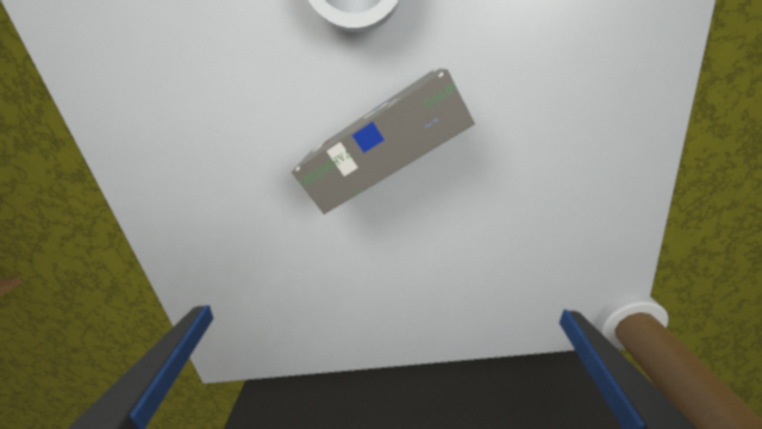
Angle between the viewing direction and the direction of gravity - 24°
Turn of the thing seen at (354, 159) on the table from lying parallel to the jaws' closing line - 33°
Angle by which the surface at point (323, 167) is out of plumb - 90°
